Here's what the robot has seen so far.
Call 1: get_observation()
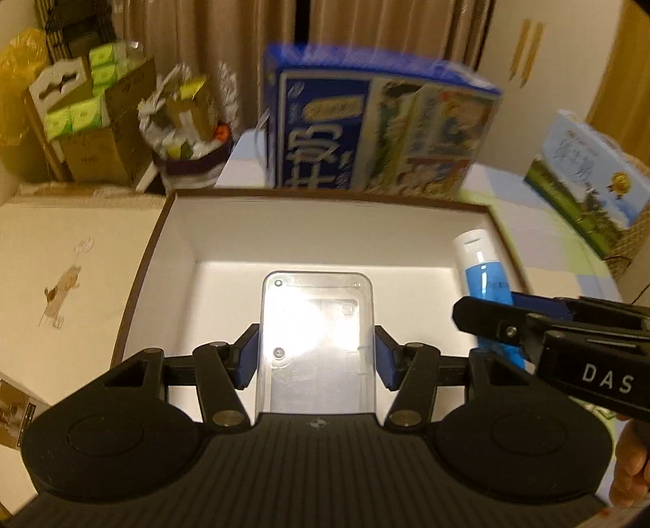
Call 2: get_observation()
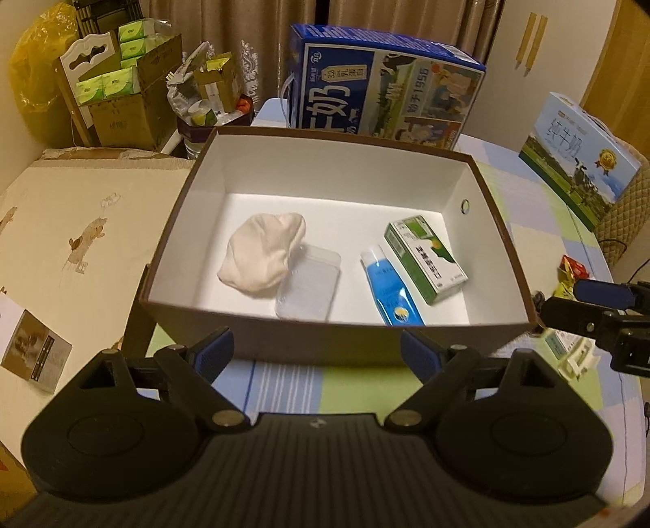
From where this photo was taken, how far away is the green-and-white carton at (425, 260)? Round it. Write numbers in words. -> thirty-five centimetres
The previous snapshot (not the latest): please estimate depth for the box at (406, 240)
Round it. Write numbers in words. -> thirty-four centimetres
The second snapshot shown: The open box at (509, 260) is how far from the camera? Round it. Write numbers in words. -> twenty-seven centimetres
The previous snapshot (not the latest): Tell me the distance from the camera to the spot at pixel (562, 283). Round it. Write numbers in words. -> thirty-nine centimetres
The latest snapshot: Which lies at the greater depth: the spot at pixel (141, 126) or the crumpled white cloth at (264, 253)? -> the spot at pixel (141, 126)
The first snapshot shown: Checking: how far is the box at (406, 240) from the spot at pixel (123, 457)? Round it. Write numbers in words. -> thirty-three centimetres
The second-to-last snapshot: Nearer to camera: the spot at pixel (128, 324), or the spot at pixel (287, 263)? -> the spot at pixel (128, 324)
